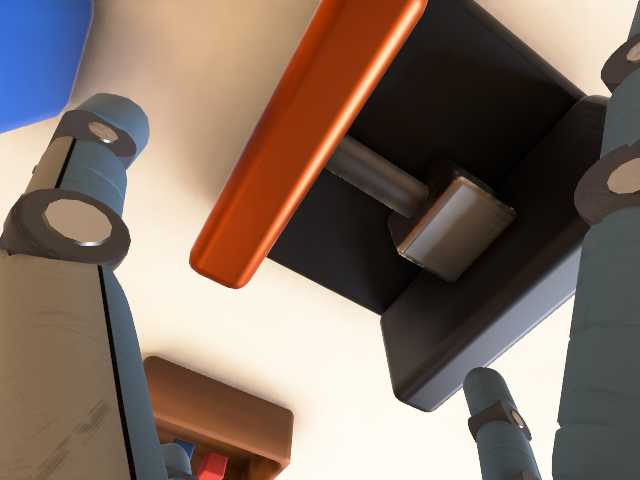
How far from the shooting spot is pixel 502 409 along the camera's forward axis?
13.8cm

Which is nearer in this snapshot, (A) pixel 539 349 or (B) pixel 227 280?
(B) pixel 227 280

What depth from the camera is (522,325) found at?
172 mm

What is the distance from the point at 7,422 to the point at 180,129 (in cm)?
21.3

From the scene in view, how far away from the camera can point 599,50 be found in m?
0.205

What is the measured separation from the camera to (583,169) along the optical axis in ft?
0.526

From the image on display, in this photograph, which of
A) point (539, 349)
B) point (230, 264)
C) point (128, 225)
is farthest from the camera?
point (539, 349)

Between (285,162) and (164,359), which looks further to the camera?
(164,359)

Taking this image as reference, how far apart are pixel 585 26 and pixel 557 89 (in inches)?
1.85

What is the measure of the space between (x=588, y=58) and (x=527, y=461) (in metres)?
0.212

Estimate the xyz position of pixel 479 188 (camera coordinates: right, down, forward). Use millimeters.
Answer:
(75, -24, 173)

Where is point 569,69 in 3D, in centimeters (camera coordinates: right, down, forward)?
(14.2, -9.7, 21.0)

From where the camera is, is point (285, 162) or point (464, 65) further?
point (464, 65)

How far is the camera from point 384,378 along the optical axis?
0.335 metres

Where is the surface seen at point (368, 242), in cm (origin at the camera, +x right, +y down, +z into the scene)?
(3.1, 0.2, 23.2)

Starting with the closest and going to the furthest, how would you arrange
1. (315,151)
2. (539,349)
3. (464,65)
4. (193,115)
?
(315,151) → (464,65) → (193,115) → (539,349)

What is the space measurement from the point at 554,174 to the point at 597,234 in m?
0.141

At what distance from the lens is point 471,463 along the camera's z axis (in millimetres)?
399

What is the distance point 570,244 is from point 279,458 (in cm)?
28.1

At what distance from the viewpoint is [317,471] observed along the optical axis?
16.13 inches

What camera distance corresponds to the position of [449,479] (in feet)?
1.359

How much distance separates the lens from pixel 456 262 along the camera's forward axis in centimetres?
19.1

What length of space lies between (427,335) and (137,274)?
21.6 centimetres
